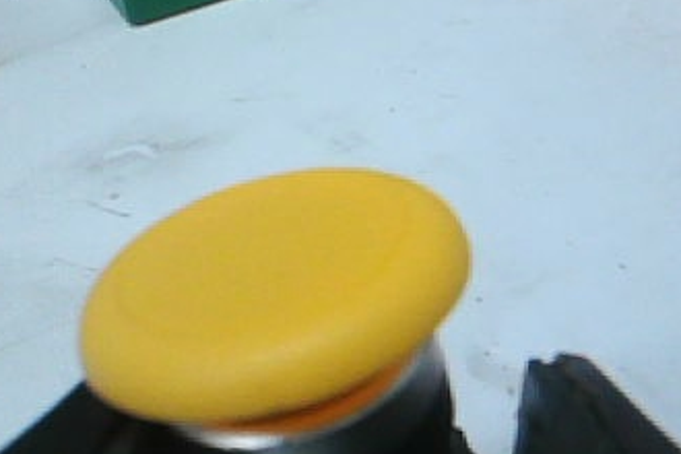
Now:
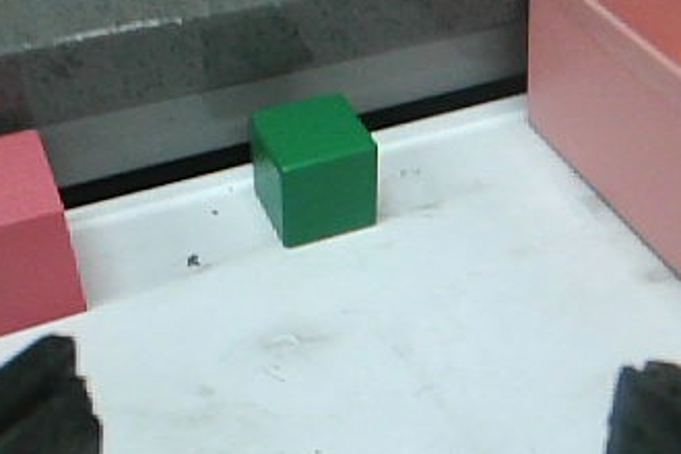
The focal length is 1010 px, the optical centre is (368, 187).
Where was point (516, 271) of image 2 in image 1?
[531, 12]
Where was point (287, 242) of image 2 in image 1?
[136, 17]
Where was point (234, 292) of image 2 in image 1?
[39, 95]
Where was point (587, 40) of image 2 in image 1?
out of view
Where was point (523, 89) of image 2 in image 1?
out of view
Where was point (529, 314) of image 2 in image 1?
[565, 65]
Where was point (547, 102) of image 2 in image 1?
out of view
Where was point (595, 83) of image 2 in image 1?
out of view
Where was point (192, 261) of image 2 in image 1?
out of view
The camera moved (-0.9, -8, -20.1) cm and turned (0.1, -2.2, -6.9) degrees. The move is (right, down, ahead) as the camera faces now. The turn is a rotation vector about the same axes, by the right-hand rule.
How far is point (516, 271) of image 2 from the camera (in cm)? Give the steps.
Same point in image 1: (531, 12)
Lens distortion: small
Without the rotation = (531, 12) rotated by (-0.1, 2.2, 6.9) degrees = (591, 36)
Shift in y = 36 - 271 = -235 px
Pixels from centre = 36 - 187 = -151 px
Depth = (focal length · move down - pixels from centre · move ahead) / shift = (1010 · (-8) - (-151) · (-20.1)) / (-235) = (-8080 - 3035.1) / (-235) = -11115.1 / (-235) = 47.3 cm
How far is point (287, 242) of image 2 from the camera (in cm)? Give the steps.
Same point in image 1: (136, 17)
Lens distortion: small
Without the rotation = (136, 17) rotated by (-0.1, 2.2, 6.9) degrees = (198, -4)
Shift in y = -4 - 242 = -246 px
Pixels from centre = -4 - 187 = -191 px
Depth = (focal length · move down - pixels from centre · move ahead) / shift = (1010 · (-8) - (-191) · (-20.1)) / (-246) = (-8080 - 3839.1) / (-246) = -11919.1 / (-246) = 48.5 cm
